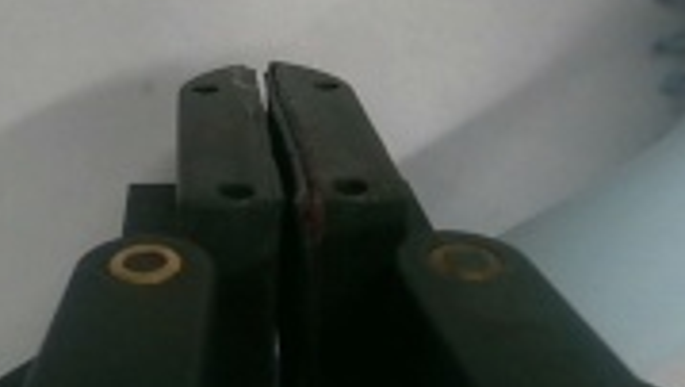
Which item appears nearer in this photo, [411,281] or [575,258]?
[411,281]

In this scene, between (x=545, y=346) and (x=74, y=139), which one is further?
(x=74, y=139)

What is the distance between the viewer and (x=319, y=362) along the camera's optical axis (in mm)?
81

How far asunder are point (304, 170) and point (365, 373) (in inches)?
0.82

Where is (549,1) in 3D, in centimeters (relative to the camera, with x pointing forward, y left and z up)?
(12.2, -2.8, 2.7)

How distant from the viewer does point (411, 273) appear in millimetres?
76

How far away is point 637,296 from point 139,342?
0.06m

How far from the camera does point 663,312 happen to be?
100mm

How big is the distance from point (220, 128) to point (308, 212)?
0.02 metres

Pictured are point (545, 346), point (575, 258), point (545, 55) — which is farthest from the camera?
point (545, 55)

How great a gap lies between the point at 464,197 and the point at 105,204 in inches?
1.97

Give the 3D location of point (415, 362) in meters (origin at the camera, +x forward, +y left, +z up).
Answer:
(0.073, -0.006, -0.014)

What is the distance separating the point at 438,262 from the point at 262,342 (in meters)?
0.02

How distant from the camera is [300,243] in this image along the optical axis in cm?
7.9

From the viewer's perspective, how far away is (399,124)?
0.12 meters

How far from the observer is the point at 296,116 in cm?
9.1

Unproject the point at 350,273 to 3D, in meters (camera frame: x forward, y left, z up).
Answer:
(0.079, 0.000, -0.008)

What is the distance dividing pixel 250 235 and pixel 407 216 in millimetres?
15

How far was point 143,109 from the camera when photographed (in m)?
0.11

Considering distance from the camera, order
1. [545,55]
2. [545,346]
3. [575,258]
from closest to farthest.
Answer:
[545,346] < [575,258] < [545,55]

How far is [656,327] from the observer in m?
0.10

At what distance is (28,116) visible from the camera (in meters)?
0.10

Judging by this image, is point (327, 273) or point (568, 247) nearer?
point (327, 273)
